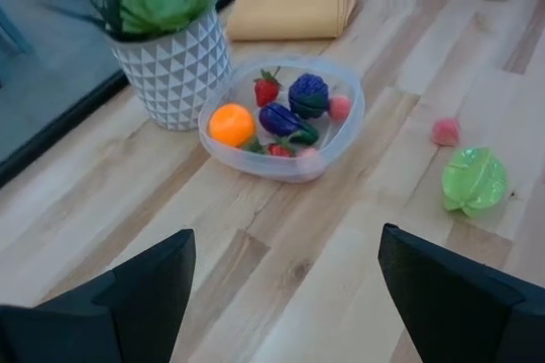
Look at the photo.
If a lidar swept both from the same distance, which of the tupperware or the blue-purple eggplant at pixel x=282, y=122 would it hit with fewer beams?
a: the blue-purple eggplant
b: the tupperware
a: the blue-purple eggplant
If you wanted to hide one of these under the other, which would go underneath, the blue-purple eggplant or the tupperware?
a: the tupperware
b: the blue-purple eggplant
b: the blue-purple eggplant
